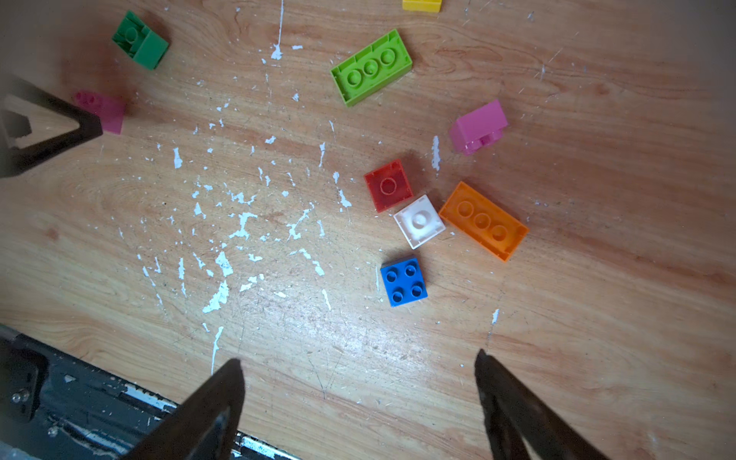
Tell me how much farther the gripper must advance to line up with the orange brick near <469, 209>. 134 mm.
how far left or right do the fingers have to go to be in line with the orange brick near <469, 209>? Right by 88 mm.
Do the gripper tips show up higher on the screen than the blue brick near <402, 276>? No.
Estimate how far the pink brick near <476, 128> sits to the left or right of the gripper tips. Right by 85 mm.
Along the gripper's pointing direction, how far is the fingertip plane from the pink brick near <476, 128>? 138 mm.
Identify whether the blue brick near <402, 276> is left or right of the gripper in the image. Right.
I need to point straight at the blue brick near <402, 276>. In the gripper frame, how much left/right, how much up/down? Right by 34 mm; down by 44 mm.
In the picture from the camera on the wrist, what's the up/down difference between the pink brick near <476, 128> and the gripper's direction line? Up by 62 mm.
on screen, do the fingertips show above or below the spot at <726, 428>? Above.
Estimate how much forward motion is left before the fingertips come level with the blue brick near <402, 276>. 111 mm.
